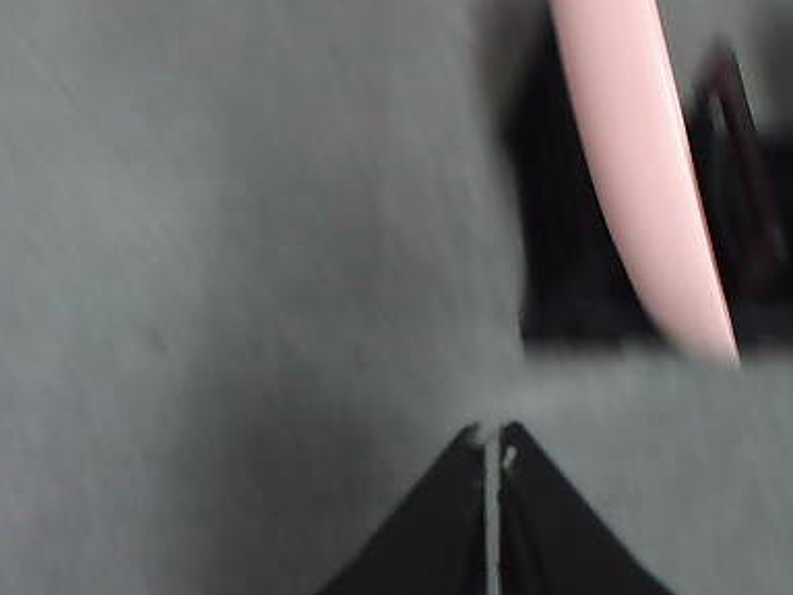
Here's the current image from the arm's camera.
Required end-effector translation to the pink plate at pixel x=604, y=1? Right: 0.030 meters, up: 0.039 meters and forward: 0.163 meters.
